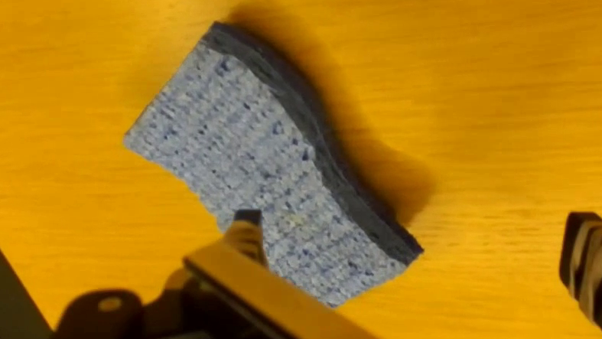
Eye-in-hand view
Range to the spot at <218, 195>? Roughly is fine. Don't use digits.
twenty-two centimetres
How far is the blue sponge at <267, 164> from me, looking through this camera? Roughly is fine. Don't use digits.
twenty-one centimetres
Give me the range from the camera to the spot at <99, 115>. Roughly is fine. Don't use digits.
twenty-five centimetres
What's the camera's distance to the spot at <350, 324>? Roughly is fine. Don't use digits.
nine centimetres
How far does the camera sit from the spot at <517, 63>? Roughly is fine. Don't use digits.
eighteen centimetres
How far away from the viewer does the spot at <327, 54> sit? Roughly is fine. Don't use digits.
twenty centimetres
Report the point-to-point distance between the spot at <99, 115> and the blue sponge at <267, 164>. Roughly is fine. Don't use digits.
nine centimetres
